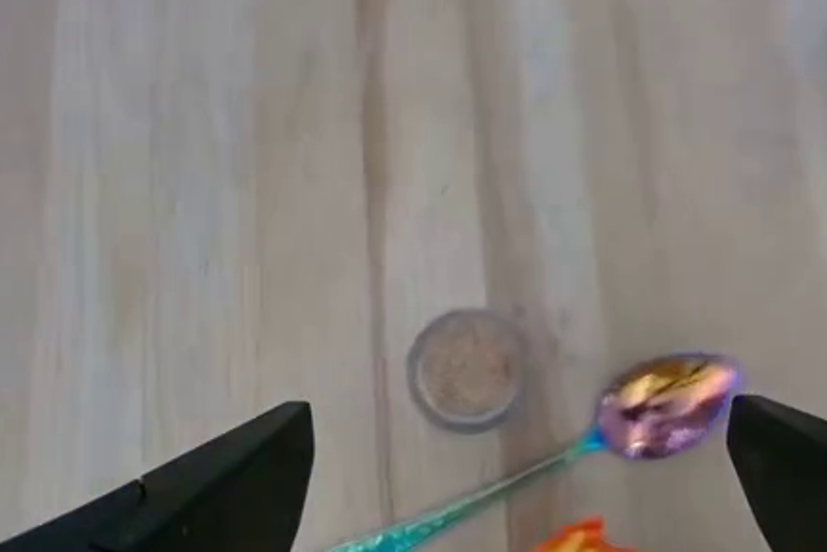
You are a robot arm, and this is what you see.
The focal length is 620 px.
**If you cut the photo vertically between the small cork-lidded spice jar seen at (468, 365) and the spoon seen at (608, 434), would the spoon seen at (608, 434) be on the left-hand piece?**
No.

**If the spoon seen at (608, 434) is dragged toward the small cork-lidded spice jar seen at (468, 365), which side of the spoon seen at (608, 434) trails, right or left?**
Right.

